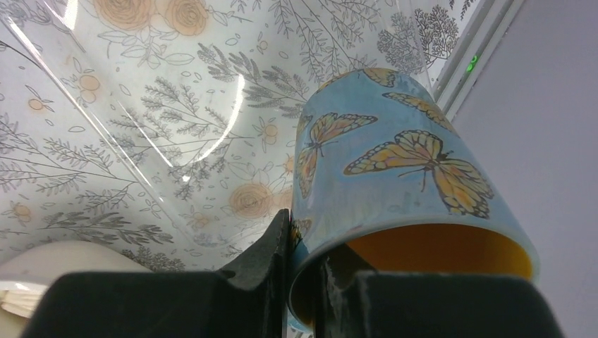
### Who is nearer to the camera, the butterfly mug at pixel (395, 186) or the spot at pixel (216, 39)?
the butterfly mug at pixel (395, 186)

